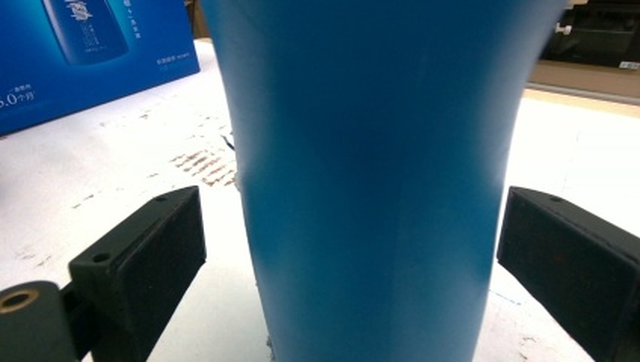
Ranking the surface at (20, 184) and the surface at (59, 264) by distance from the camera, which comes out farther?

That would be the surface at (20, 184).

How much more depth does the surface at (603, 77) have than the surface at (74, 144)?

Something like 1008 mm.

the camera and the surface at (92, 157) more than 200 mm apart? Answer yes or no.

yes

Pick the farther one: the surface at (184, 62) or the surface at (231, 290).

I think the surface at (184, 62).

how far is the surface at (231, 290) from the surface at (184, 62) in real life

I get 389 mm.

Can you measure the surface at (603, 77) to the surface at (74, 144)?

Best guess: 1749 mm.

